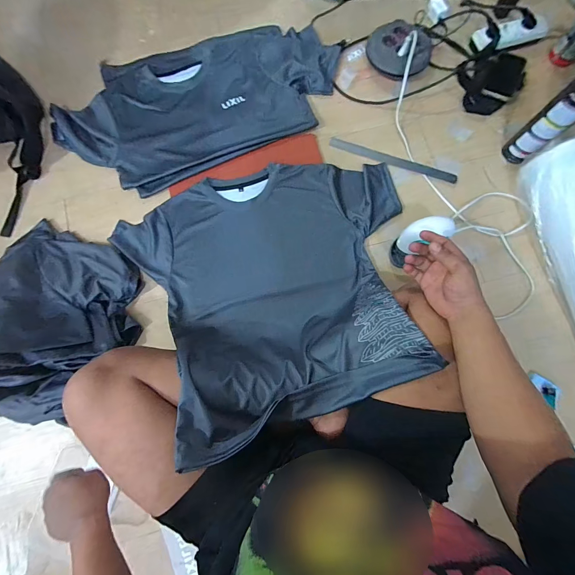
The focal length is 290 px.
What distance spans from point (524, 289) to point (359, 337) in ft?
1.499

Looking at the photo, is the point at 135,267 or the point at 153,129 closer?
the point at 135,267

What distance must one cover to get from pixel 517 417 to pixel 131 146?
0.917m

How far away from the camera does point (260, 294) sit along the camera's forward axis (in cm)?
67.5

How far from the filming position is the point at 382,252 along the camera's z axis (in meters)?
0.679

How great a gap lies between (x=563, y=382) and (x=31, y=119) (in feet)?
4.572

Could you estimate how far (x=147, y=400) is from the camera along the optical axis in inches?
15.83

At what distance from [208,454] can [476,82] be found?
41.36 inches

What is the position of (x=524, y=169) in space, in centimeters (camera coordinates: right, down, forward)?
(54.3, -26.9, 69.0)

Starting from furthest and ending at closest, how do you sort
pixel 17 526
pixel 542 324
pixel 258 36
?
1. pixel 258 36
2. pixel 542 324
3. pixel 17 526

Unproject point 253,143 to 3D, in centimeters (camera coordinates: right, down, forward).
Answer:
(-9.0, -37.5, 76.3)

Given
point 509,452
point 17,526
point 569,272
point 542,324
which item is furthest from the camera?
point 542,324

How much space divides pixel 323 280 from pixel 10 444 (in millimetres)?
752

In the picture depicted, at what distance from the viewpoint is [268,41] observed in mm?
786

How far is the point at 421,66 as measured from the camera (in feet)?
2.565

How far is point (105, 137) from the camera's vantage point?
70.7 cm

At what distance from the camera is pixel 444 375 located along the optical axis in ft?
1.538

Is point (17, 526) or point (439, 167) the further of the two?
point (439, 167)

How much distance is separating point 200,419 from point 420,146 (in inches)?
31.43

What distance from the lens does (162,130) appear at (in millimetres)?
738

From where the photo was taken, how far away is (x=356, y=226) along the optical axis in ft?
2.250

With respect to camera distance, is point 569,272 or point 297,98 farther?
point 297,98

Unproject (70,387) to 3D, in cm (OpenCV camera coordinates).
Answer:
(-30.7, 14.1, 38.9)
